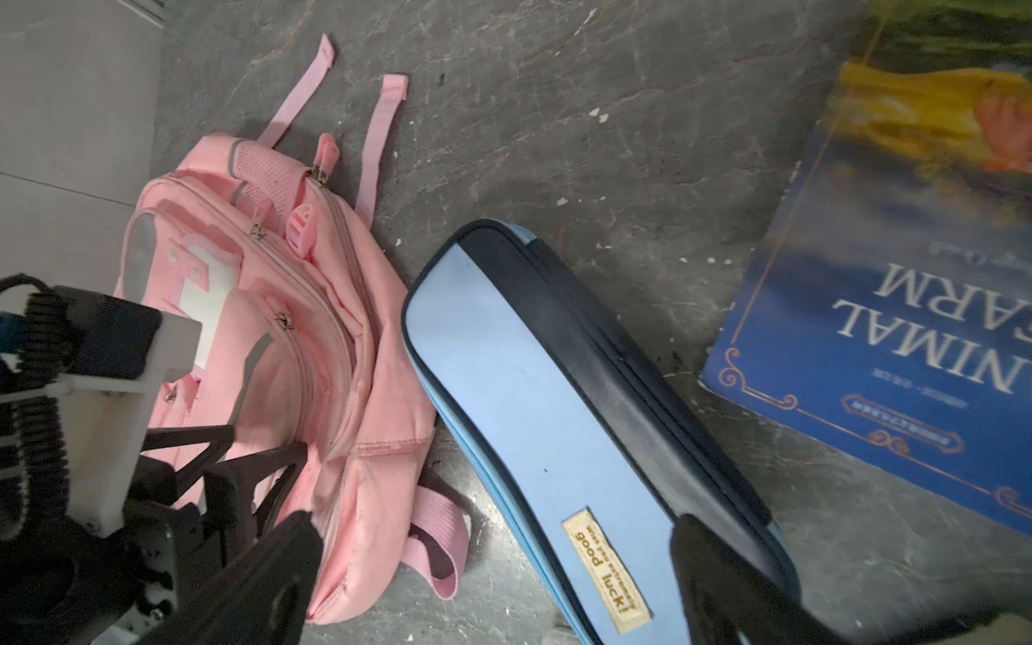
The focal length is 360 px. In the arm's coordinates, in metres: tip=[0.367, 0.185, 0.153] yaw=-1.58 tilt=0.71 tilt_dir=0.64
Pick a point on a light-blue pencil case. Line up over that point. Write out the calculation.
Light-blue pencil case: pixel (547, 402)
Where the gripper would land: (586, 440)
Offset right in the image ≈ -0.020 m
Offset up in the image ≈ 0.017 m
Image right, in the arm's axes = (cos(yaw), sin(yaw)) = (cos(-1.58), sin(-1.58)) = (-0.009, -1.000)
Image up, in the arm's axes = (-sin(yaw), cos(yaw)) = (1.000, -0.009)
Move = offset right × image right + offset up × image up = -0.020 × (-0.009, -1.000) + 0.017 × (1.000, -0.009) = (0.017, 0.020) m
New position = tip + move = (0.367, 0.185) + (0.017, 0.020) = (0.384, 0.205) m
Length of the move = √(0.017² + 0.020²) = 0.026 m
Already lined up (within 0.02 m)? 0.026 ≥ 0.02, so no
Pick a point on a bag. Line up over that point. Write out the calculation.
Bag: pixel (312, 335)
Where the gripper would land: (586, 440)
Offset right in the image ≈ -0.181 m
Offset up in the image ≈ 0.054 m
Image right, in the arm's axes = (cos(yaw), sin(yaw)) = (cos(-1.58), sin(-1.58)) = (-0.009, -1.000)
Image up, in the arm's axes = (-sin(yaw), cos(yaw)) = (1.000, -0.009)
Move = offset right × image right + offset up × image up = -0.181 × (-0.009, -1.000) + 0.054 × (1.000, -0.009) = (0.056, 0.181) m
New position = tip + move = (0.367, 0.185) + (0.056, 0.181) = (0.423, 0.366) m
Length of the move = √(0.056² + 0.181²) = 0.189 m
Already lined up (within 0.02 m)? 0.189 ≥ 0.02, so no
